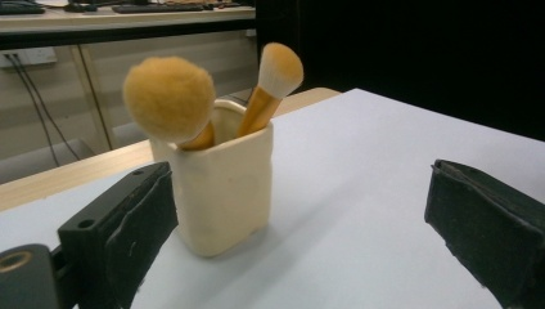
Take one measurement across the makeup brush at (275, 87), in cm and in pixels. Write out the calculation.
Actual size ≈ 6.1 cm
Endpoints: (263, 128), (288, 48)
Apparent size = sqrt((288 - 263)^2 + (128 - 48)^2) = 84 px
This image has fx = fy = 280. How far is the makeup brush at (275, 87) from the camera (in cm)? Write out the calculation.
Depth = focal length * actual size / apparent size = 280 * 6.1 / 84 = 20.3 cm
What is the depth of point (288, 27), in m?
1.36
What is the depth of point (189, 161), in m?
0.18
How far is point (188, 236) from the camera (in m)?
0.23
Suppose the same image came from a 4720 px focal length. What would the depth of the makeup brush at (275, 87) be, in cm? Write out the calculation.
Depth = focal length * actual size / apparent size = 4720 * 6.1 / 84 = 342.8 cm
